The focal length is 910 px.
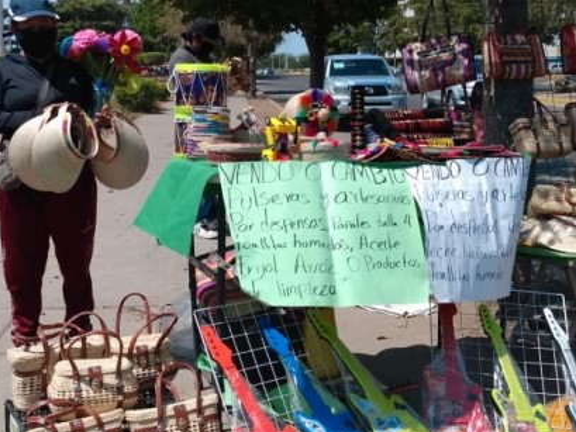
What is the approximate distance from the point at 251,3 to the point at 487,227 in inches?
461

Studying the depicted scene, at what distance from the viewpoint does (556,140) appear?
5051mm

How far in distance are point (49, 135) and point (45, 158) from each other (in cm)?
9

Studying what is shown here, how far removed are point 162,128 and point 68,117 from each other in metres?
16.1

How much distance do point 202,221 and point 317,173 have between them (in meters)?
1.54

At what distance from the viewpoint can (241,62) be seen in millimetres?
4741

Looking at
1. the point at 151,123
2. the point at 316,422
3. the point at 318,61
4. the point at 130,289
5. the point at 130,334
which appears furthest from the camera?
the point at 151,123

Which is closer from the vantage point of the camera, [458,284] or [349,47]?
[458,284]

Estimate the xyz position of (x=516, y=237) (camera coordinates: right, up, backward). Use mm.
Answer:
(976, -90, -3920)

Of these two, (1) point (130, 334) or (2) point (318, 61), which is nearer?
(1) point (130, 334)

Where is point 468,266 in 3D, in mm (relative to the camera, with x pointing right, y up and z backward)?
(752, -211, -3826)

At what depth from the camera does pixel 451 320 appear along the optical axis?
4046 mm

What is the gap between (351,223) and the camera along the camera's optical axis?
3.76m

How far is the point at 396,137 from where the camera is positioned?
493 cm

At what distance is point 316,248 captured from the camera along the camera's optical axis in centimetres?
372

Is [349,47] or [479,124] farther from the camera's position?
[349,47]

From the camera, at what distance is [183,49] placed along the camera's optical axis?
5.73m

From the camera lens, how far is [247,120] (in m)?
4.53

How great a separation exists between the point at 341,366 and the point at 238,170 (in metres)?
0.97

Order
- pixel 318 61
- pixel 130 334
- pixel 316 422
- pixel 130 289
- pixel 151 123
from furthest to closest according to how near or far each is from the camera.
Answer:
pixel 151 123 → pixel 318 61 → pixel 130 289 → pixel 130 334 → pixel 316 422

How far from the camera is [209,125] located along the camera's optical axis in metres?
4.13

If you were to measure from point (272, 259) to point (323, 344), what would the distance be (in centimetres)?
68

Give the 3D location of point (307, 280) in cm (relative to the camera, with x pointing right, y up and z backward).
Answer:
(8, -26, -365)
